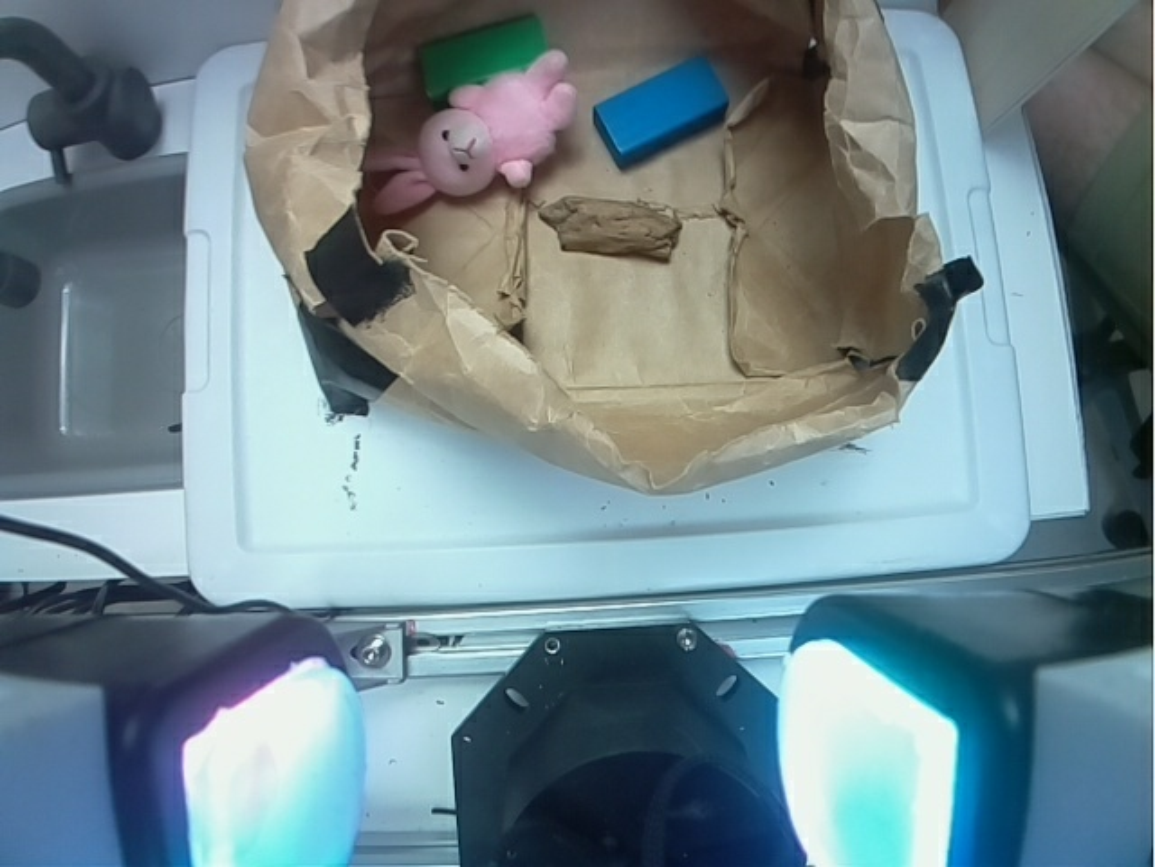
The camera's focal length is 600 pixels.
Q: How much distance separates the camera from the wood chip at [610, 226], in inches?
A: It's roughly 11.3 in from the lens.
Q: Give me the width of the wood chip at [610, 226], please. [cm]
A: 2.8 cm wide.
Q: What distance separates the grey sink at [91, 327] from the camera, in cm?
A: Around 31.7 cm.
